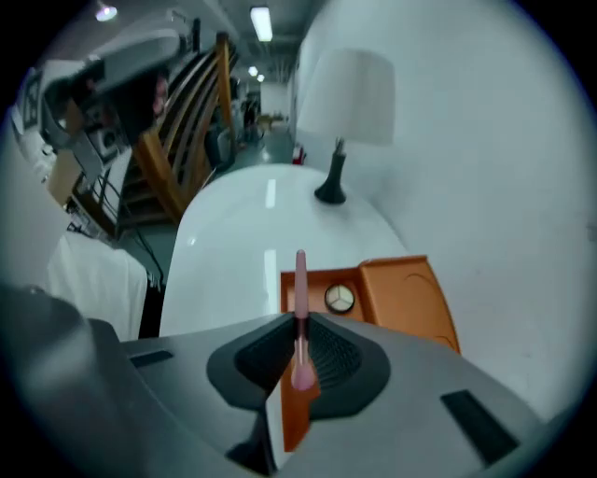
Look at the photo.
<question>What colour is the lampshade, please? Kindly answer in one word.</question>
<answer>White</answer>
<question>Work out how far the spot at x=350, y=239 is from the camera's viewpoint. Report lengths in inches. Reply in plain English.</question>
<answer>About 12.6 inches from the camera.</answer>
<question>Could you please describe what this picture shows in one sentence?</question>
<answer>A gripper holds a slim pink object over a glossy white table with an open orange container and a lamp on it, in a long indoor workspace.</answer>
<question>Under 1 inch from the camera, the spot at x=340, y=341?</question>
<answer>nope</answer>
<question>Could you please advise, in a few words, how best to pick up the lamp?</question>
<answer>Grip its dark stem and keep it upright.</answer>
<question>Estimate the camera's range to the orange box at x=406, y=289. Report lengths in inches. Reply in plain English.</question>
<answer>Its depth is about 7.0 inches.</answer>
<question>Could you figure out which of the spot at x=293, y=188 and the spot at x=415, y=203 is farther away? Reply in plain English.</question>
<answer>I think the spot at x=293, y=188.</answer>
